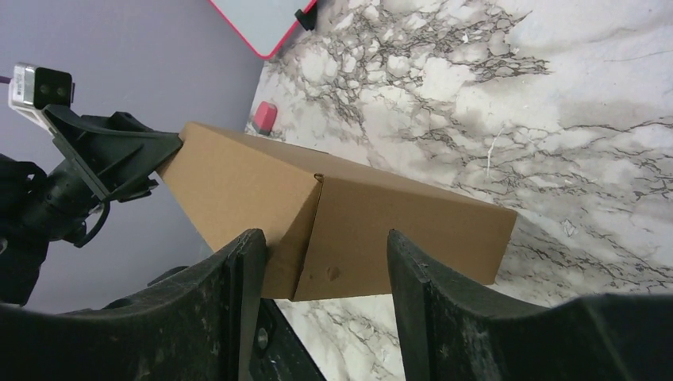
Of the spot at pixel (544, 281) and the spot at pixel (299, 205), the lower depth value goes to the spot at pixel (299, 205).
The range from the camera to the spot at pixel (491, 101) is 289mm.
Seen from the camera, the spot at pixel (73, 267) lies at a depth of 691mm.
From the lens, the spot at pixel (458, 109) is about 314mm away.
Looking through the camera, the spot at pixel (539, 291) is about 240mm away.
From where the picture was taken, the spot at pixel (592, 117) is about 230mm away.
